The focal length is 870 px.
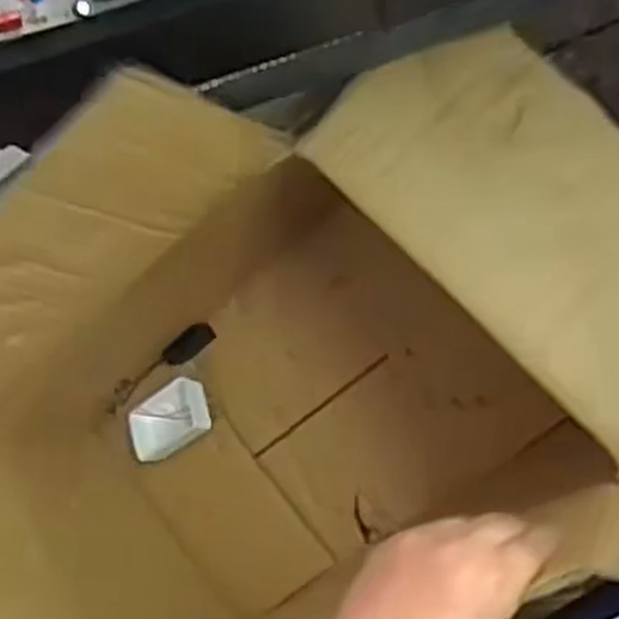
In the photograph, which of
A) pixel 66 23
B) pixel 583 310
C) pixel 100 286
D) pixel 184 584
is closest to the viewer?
pixel 66 23

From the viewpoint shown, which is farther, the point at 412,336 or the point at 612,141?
the point at 412,336

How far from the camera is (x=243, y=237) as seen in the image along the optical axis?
0.822 meters

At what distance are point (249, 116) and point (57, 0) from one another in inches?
5.70

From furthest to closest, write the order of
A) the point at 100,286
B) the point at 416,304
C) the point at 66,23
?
1. the point at 416,304
2. the point at 100,286
3. the point at 66,23

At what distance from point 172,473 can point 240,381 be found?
121mm

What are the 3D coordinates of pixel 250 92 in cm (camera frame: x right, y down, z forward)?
(-3.3, -11.7, 49.8)

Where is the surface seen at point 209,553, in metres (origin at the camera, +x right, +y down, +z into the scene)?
(-0.104, 0.254, 0.875)

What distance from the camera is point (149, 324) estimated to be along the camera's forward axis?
2.812ft

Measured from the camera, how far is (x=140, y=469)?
2.861 feet

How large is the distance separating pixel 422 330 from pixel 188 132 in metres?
0.357

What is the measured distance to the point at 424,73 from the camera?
1.726 ft

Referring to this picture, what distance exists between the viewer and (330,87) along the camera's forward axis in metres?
0.513

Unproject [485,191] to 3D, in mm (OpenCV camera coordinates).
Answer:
(99, -65, 516)

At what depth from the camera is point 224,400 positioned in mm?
870

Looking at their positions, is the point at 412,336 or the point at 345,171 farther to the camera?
the point at 412,336

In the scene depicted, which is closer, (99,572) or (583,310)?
(583,310)

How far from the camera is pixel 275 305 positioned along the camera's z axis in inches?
32.79

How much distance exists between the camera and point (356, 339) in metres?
0.812

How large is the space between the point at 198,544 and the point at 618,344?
0.522 metres

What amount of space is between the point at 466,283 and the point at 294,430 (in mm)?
383

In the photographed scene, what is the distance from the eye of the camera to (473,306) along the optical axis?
513mm

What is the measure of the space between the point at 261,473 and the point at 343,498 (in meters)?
0.091
